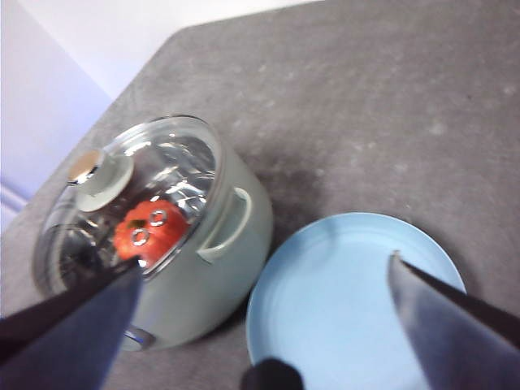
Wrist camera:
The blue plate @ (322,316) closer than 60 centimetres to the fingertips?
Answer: yes
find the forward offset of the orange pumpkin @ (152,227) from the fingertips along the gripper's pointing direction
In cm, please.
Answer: 24.2
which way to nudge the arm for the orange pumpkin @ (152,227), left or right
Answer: left
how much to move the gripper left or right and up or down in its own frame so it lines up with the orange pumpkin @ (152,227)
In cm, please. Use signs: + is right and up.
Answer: -12.3, -10.4
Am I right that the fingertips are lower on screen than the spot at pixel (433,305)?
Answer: no
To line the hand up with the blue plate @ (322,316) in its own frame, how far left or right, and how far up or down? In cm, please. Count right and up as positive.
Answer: 5.6, -17.2
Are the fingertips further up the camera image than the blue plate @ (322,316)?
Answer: yes
